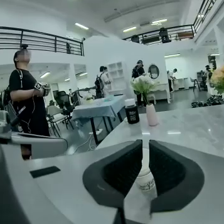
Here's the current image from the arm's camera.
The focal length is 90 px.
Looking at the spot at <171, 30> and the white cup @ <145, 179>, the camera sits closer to the white cup @ <145, 179>.
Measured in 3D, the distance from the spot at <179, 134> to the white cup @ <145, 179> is 30 centimeters.
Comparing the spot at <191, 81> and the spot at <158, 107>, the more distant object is the spot at <191, 81>.
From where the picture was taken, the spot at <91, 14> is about 398 centimeters away.
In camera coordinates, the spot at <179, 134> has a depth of 36 centimeters.
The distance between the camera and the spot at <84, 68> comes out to 475 centimeters.
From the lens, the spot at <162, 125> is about 48 centimeters away.
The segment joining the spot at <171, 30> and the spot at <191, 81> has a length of 309 centimeters.
